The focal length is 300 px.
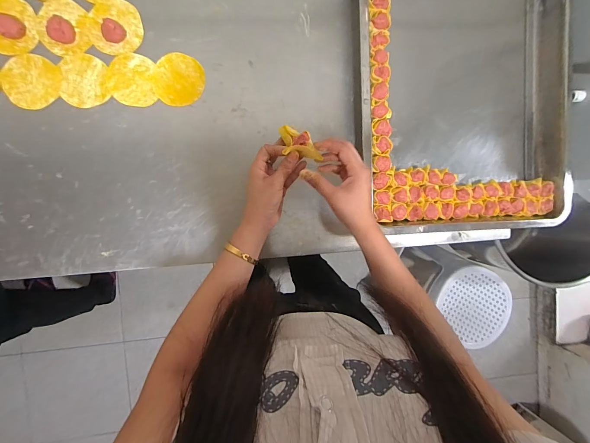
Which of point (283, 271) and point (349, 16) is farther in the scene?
point (283, 271)

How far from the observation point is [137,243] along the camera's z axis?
1.632 ft

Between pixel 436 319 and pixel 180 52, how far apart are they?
1.827 ft

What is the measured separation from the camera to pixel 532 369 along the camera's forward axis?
57.63 inches

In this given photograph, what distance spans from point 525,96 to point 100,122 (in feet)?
2.54

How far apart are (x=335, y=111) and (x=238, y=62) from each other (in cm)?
18.4

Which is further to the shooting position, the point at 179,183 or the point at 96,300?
the point at 96,300

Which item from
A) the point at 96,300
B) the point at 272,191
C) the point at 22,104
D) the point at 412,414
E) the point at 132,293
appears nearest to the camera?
the point at 412,414

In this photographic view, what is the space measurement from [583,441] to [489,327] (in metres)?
0.84

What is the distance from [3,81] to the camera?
456 millimetres

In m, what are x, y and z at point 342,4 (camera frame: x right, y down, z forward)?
(0.085, -0.384, 0.525)

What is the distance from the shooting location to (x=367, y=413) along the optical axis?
19.8 centimetres

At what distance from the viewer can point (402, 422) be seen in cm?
19.3

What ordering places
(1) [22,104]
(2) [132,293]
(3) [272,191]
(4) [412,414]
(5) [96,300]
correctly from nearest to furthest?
(4) [412,414] → (3) [272,191] → (1) [22,104] → (5) [96,300] → (2) [132,293]

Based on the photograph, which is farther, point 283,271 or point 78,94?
point 283,271

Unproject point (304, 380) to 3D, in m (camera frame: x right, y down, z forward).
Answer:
(0.007, 0.115, 0.216)

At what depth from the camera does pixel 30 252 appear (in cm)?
47.3

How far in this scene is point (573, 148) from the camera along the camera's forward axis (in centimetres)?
63.5

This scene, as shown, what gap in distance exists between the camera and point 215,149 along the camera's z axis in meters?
0.51

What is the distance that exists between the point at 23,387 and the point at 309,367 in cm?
154.2

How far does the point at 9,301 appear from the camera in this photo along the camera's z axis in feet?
2.37

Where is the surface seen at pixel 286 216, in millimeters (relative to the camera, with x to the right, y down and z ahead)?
(-14, -8, 527)

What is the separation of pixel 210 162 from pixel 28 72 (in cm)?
30.3
